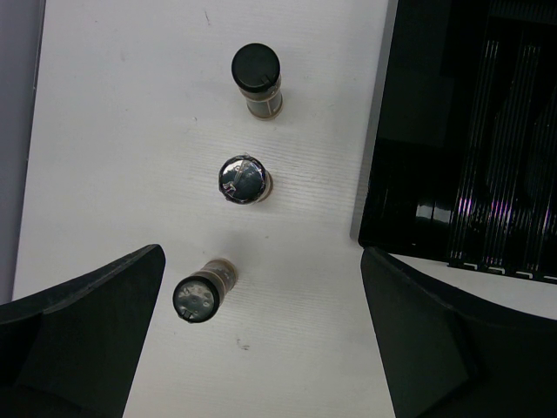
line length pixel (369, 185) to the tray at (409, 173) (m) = 0.05
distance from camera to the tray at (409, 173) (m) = 0.35
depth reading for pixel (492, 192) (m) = 0.36
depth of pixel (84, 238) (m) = 0.40
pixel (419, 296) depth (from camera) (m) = 0.09
